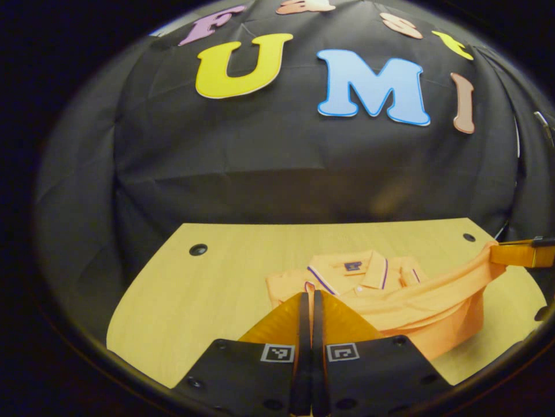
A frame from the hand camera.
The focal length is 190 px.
1. Tell me how far into the scene point (235, 288) sits, measured from the camera.
A: 13.9 inches
B: 3.5 inches
C: 1.8 inches
D: 7.0 inches
A
2. I'm checking: point (444, 104) further than 30 inches from the camera?
A: Yes
B: No
B
3. I want the one farther from the camera, point (398, 176) or point (395, 251).
A: point (398, 176)
B: point (395, 251)
A
4. How far from the camera would you say point (318, 89) is?
A: 54.4 inches
B: 16.1 inches
C: 29.6 inches
B
5. Depth to point (282, 206), please.
A: 22.8 inches
B: 40.3 inches
A
6. Please report the distance between the lens and point (439, 222).
A: 18.7 inches
B: 30.9 inches
A
7. Estimate, in the real 3D scene, the distance from point (439, 222) to point (282, 206).
A: 22.5 inches
B: 12.0 inches
A
